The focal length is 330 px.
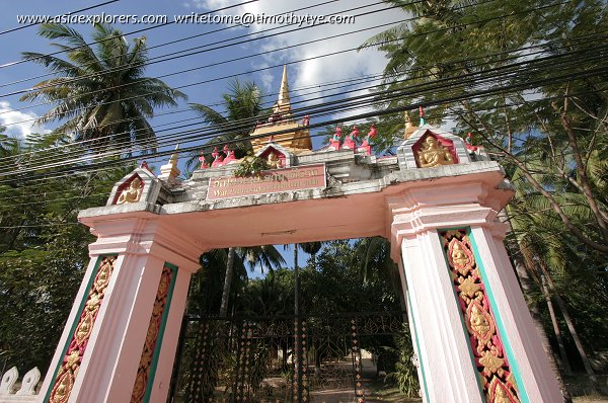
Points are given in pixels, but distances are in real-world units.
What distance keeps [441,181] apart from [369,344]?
47.6 feet

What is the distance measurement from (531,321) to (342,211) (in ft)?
8.21

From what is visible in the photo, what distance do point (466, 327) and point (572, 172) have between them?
13.8 metres

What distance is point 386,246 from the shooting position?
635 inches

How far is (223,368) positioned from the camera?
620 centimetres

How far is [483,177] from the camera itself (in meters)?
3.87

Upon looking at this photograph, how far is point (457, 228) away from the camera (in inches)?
152

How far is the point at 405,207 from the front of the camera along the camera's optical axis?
4086 millimetres

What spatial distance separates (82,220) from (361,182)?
4140 mm

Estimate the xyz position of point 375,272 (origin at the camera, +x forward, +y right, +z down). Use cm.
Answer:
(1761, 377, 377)

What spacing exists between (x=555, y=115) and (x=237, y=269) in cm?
1447

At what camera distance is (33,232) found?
11.0m

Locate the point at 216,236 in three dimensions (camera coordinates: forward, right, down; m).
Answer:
(5.62, -1.48, 0.59)

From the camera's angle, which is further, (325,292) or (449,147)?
(325,292)

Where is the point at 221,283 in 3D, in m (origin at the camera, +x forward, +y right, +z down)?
(17.50, -4.34, 4.28)

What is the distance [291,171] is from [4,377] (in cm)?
483

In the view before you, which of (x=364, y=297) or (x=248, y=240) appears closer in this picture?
(x=248, y=240)

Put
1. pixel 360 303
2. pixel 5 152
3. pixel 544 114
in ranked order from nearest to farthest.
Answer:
pixel 544 114 < pixel 5 152 < pixel 360 303

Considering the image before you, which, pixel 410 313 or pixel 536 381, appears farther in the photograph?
pixel 410 313

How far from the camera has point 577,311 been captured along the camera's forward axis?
63.4ft

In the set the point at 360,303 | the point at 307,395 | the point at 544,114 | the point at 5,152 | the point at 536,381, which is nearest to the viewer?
the point at 536,381

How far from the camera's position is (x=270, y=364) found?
21.0 ft

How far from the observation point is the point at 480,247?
145 inches
